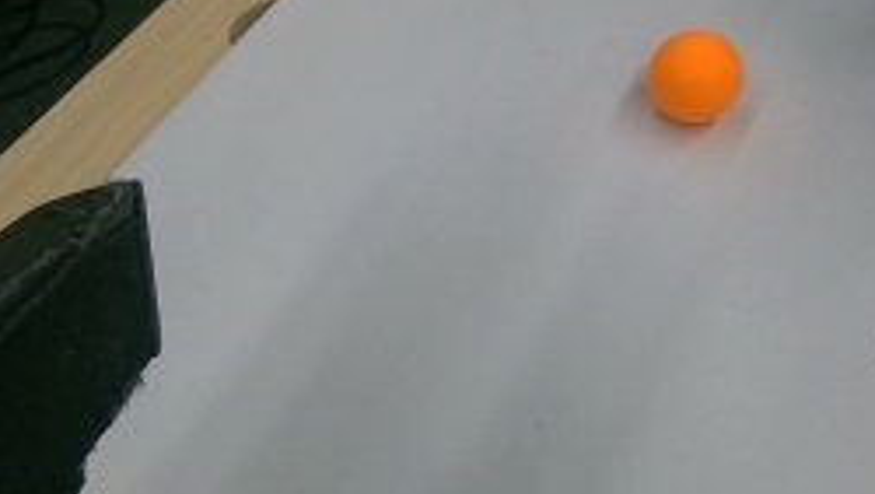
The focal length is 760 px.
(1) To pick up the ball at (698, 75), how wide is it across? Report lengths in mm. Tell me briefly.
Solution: Approximately 39 mm.
